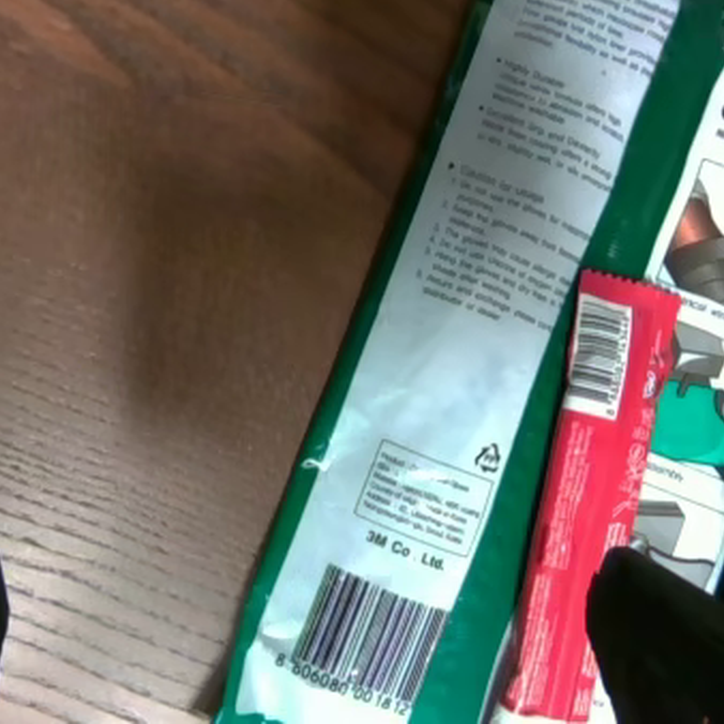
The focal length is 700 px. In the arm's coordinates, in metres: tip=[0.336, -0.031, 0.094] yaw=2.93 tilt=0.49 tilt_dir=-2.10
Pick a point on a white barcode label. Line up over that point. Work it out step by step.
White barcode label: pixel (602, 318)
Where the gripper would land: (229, 459)
Offset right in the image ≈ 0.103 m
Offset up in the image ≈ 0.041 m
Image right, in the arm's axes = (cos(yaw), sin(yaw)) = (cos(2.93), sin(2.93)) = (-0.978, 0.210)
Image up, in the arm's axes = (-sin(yaw), cos(yaw)) = (-0.210, -0.978)
Move = offset right × image right + offset up × image up = 0.103 × (-0.978, 0.210) + 0.041 × (-0.210, -0.978) = (-0.109, -0.018) m
Goal = tip + move = (0.336, -0.031) + (-0.109, -0.018) = (0.227, -0.049) m
Length of the move = √((-0.109)² + (-0.018)²) = 0.110 m
Lined up already (within 0.02 m)? 0.110 ≥ 0.02, so no
